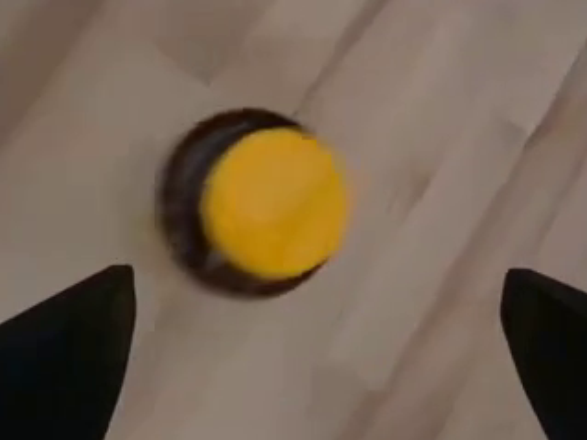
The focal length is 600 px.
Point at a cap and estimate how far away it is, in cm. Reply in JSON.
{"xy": [269, 205], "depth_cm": 18.3}
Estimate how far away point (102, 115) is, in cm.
29.9
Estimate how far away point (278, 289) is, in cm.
21.3
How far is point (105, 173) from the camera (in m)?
0.299
